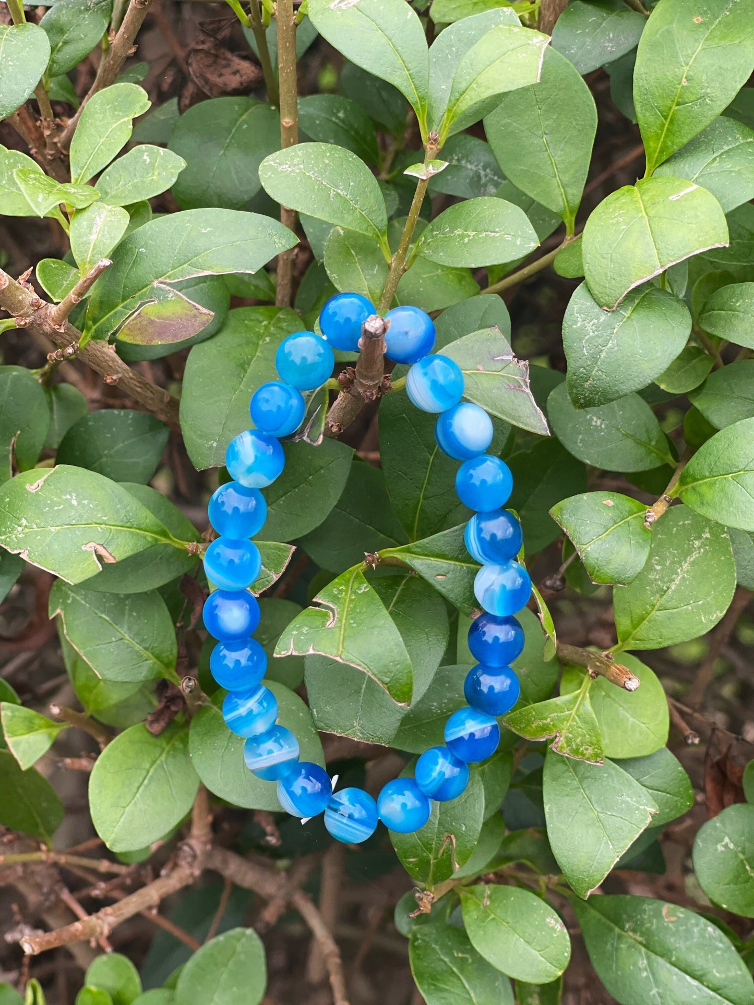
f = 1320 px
camera range to the blue bead at (x=237, y=510): 189mm
the green leaf at (x=648, y=235) distance to camera: 179mm
measured depth of the dark blue bead at (x=408, y=335): 182mm
